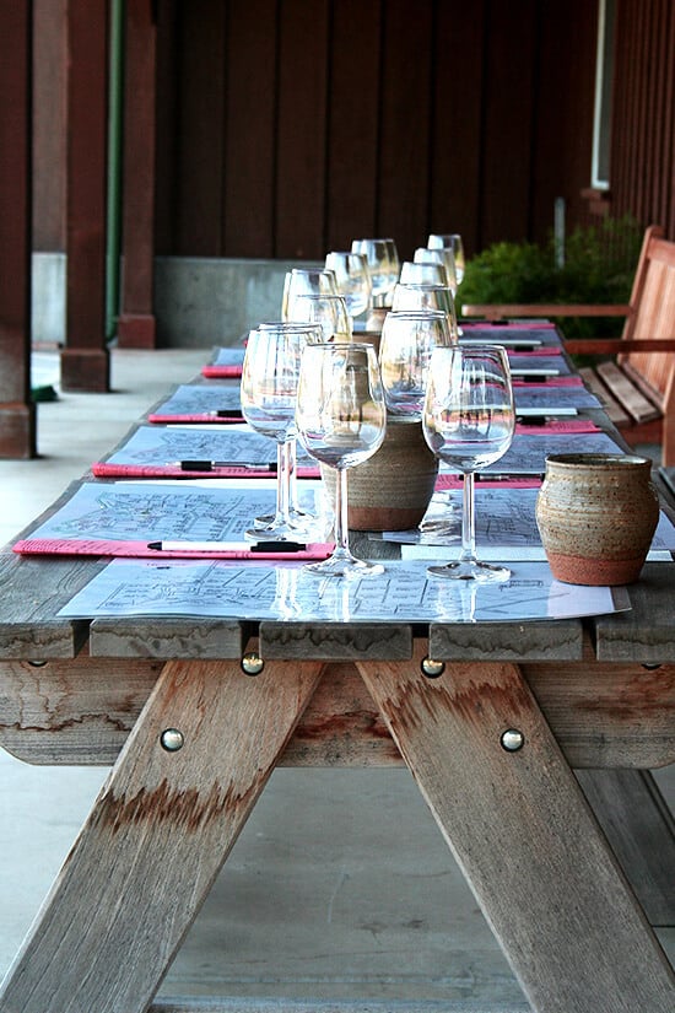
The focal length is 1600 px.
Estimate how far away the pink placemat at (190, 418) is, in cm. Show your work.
Edges: (147, 417), (243, 417)
Real size ≈ 18.1 cm
Apparent size = 243 - 147 = 96 px
Distance from the camera = focal length × real size / apparent size = 1600 × 18.1 / 96 = 301.7 cm
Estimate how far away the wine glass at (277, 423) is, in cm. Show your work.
Edges: (281, 323), (277, 540)
Real size ≈ 27.6 cm
Apparent size = √((281 - 277)² + (540 - 323)²) = 217 px
Distance from the camera = focal length × real size / apparent size = 1600 × 27.6 / 217 = 203.5 cm
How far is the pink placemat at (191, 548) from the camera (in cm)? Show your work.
Edges: (12, 548), (331, 552)
Real size ≈ 38.6 cm
Apparent size = √((331 - 12)² + (552 - 548)²) = 319 px
Distance from the camera = focal length × real size / apparent size = 1600 × 38.6 / 319 = 193.6 cm
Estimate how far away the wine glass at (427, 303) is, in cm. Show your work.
Edges: (393, 294), (457, 326)
Real size ≈ 12.6 cm
Apparent size = √((457 - 393)² + (326 - 294)²) = 72 px
Distance from the camera = focal length × real size / apparent size = 1600 × 12.6 / 72 = 280.0 cm
